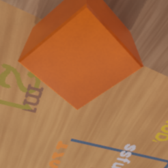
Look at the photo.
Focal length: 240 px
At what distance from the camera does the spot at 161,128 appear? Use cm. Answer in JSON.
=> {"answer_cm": 16.4}
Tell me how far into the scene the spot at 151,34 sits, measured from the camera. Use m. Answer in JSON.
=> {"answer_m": 0.120}
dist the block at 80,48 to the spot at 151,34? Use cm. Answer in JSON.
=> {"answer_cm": 5.0}
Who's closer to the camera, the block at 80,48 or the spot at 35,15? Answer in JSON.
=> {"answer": "block at 80,48"}
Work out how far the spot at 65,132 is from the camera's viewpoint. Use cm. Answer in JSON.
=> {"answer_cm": 16.6}
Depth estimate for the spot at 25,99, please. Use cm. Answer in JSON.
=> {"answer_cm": 14.8}
